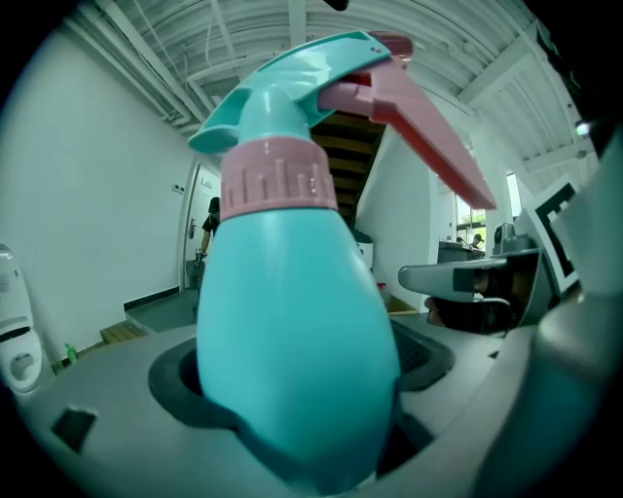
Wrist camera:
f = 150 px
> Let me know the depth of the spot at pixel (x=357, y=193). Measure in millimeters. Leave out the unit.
2127
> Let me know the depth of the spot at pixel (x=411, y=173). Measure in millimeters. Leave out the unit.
1110
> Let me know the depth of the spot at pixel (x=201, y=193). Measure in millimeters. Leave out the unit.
2040
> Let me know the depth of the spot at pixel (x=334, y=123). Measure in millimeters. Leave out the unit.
1322
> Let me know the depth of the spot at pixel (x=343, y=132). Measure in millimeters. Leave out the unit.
1458
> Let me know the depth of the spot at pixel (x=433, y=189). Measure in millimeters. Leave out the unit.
894
